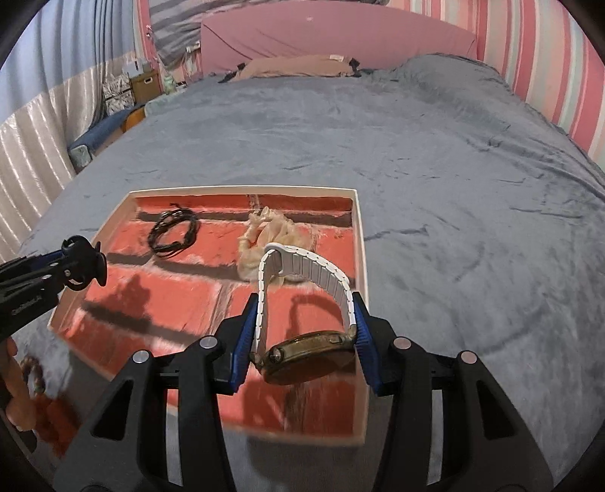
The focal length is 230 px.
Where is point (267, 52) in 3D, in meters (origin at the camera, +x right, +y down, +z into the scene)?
(-0.237, -1.264, 1.177)

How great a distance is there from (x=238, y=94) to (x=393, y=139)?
648 millimetres

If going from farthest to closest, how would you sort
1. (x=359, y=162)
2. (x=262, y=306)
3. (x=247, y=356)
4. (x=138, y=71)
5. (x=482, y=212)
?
(x=138, y=71) → (x=359, y=162) → (x=482, y=212) → (x=262, y=306) → (x=247, y=356)

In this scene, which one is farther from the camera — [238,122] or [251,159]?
[238,122]

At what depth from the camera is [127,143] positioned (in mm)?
542

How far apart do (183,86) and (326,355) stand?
6.731 ft

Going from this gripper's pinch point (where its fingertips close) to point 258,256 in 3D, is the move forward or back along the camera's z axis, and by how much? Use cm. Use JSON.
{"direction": "forward", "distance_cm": 9.2}

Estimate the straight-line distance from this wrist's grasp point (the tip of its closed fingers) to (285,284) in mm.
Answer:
86

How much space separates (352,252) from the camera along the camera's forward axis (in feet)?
0.773

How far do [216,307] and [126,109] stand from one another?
6.368 ft

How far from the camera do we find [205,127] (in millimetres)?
520

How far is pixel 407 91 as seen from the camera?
809 mm

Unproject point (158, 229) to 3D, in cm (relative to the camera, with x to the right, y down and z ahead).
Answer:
(-18.5, -1.4, 25.9)

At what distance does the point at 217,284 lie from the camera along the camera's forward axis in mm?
215

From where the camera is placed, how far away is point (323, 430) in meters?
0.126

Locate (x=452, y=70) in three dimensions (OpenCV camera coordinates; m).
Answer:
(0.790, -0.895, 0.790)

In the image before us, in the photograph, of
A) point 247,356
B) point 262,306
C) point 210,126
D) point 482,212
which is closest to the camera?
point 247,356

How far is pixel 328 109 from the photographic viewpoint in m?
0.556

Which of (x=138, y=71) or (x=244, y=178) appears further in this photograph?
(x=138, y=71)

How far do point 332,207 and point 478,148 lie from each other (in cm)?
45.4

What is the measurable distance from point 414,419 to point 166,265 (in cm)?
26.2

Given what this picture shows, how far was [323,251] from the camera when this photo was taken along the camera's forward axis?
9.39 inches

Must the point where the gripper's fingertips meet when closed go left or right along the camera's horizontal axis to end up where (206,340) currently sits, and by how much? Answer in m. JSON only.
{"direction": "left", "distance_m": 0.036}

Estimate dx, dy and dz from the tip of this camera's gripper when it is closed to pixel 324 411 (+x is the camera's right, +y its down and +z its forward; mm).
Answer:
(15, 88, 7)

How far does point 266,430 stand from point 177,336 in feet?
0.369

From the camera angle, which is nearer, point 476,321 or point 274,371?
point 274,371

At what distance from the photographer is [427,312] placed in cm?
18.7
